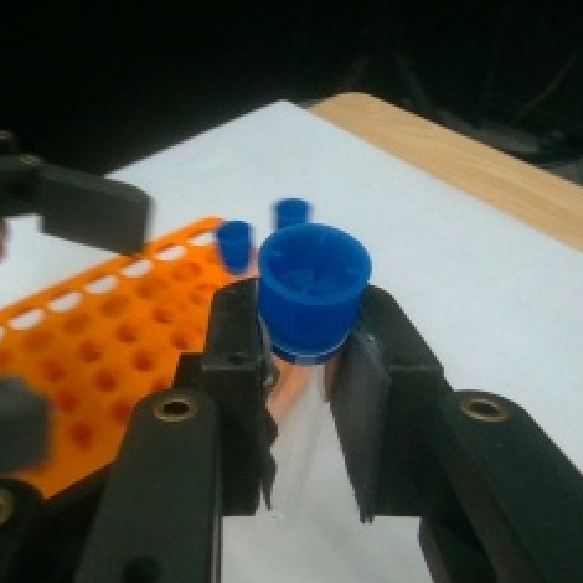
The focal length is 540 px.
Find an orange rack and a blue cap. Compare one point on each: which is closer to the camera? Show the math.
Orange rack: pixel (90, 341), depth ≈ 28.1 cm
Blue cap: pixel (316, 266), depth ≈ 7.4 cm
Depths: 7.4 < 28.1
Closer to the camera: blue cap
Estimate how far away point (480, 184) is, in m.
0.46
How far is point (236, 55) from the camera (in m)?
1.26
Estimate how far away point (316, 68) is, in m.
1.48
